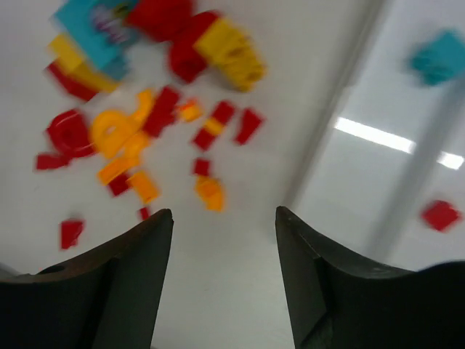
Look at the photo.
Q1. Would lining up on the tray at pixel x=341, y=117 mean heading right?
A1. yes

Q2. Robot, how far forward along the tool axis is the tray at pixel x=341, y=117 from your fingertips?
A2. 11.5 centimeters

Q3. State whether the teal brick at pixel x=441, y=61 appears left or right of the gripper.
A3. right

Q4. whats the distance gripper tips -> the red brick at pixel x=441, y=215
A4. 18.6 centimeters

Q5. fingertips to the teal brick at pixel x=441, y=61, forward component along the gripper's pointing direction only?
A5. 10.9 centimeters

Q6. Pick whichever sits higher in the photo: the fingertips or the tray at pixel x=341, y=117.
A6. the tray at pixel x=341, y=117

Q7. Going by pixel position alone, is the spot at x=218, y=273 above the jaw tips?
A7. no

